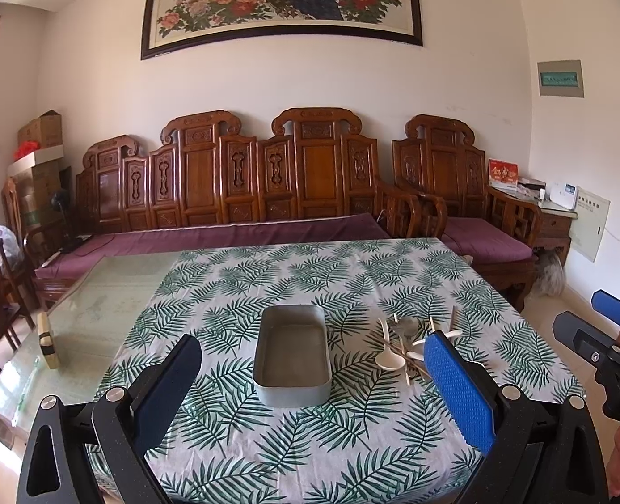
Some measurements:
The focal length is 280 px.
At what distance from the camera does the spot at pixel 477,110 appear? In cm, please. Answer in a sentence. The camera is separated from the spot at pixel 477,110 by 146.8 cm.
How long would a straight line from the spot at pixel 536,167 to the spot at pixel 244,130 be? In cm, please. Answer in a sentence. The distance from the spot at pixel 536,167 to the spot at pixel 244,130 is 216.6 cm.
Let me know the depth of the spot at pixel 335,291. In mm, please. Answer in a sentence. Relative to the camera, the spot at pixel 335,291 sits at a depth of 692 mm.
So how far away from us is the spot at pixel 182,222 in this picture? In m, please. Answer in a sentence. The range from the camera to the spot at pixel 182,222 is 1.544 m.
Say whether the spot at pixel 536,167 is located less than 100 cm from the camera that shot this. no
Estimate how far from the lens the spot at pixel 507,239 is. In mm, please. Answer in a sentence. Seen from the camera, the spot at pixel 507,239 lies at a depth of 1209 mm.
